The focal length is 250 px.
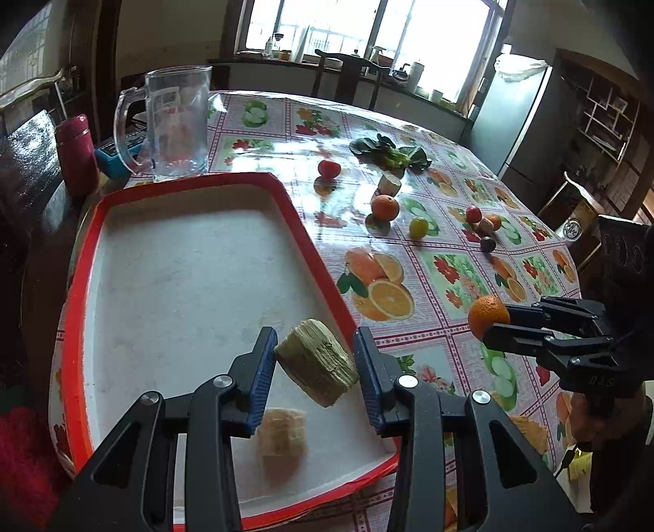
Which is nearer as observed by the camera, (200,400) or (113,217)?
(200,400)

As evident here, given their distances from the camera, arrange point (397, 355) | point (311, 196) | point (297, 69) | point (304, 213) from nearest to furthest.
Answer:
point (397, 355)
point (304, 213)
point (311, 196)
point (297, 69)

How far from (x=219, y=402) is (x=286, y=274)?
6.25 inches

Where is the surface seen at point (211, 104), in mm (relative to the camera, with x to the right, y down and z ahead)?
(-194, -310, 374)

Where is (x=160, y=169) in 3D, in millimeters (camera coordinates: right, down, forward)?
(-190, -122, 253)

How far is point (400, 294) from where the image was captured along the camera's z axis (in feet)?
0.78

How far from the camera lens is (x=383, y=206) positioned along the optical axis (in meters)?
0.30

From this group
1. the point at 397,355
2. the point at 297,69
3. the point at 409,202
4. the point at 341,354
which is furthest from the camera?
the point at 297,69

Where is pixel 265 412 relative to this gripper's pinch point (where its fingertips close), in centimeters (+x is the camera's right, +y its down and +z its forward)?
(-2.8, 4.8, -0.3)

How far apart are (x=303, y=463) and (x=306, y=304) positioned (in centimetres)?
12.4

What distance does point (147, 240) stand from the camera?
210 mm

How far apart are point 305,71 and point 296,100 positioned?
1130mm

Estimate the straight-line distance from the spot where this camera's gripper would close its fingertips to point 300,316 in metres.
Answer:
0.07

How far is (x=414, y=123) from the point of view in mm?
1490

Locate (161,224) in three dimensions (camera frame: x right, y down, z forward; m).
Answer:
(-0.160, -0.046, 0.226)

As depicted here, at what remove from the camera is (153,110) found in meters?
0.20

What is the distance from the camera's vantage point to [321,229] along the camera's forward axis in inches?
10.92

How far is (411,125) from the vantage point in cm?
57.6

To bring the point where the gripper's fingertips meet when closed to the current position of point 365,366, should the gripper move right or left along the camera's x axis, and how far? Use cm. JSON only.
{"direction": "right", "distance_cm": 2.1}

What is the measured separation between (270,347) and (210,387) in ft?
0.12

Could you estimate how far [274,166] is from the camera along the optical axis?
1.145 ft

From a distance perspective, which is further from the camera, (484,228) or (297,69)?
(297,69)

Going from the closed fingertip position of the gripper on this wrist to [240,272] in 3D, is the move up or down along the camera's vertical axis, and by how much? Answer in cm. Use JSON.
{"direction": "up", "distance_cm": 3.2}

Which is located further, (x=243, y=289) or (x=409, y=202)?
(x=409, y=202)

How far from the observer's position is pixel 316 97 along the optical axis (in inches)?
50.72

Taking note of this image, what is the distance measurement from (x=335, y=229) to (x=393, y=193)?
0.436 ft

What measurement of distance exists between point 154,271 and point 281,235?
0.423 feet
